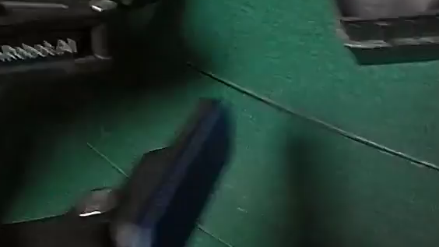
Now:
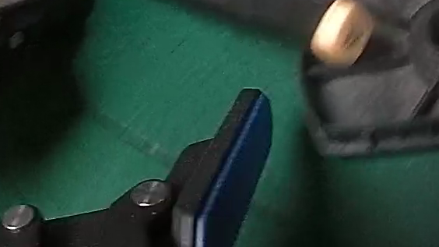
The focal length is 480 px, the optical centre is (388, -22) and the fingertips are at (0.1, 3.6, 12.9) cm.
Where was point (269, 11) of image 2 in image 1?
out of view
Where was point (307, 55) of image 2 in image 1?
out of view
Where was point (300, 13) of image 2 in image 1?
out of view
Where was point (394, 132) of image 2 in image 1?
[407, 30]
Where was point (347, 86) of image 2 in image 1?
out of view
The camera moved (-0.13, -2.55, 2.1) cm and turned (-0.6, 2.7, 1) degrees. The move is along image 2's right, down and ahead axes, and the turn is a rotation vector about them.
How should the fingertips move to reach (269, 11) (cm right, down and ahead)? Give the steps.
In image 1: out of view, so can't triangulate
Depth by eye ≈ 13.1 cm
Right of the camera = (x − centre x) × depth ÷ focal length = (269 − 388) × 13.1 ÷ 480 = -3.2 cm
Down from the camera = (y − centre y) × depth ÷ focal length = (11 − (-22)) × 13.1 ÷ 480 = 0.9 cm
From the fingertips = (right, down, depth) − fingertips = (-3.2, 0.9, 13.1) − (0.1, 3.6, 12.9) = (-3.3, -2.7, 0.2) cm
Between the fingers? no
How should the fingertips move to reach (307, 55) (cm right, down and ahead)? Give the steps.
In image 1: out of view, so can't triangulate
Depth by eye ≈ 13.4 cm
Right of the camera = (x − centre x) × depth ÷ focal length = (307 − 388) × 13.4 ÷ 480 = -2.3 cm
Down from the camera = (y − centre y) × depth ÷ focal length = (55 − (-22)) × 13.4 ÷ 480 = 2.1 cm
From the fingertips = (right, down, depth) − fingertips = (-2.3, 2.1, 13.4) − (0.1, 3.6, 12.9) = (-2.4, -1.5, 0.5) cm
Between the fingers? maybe
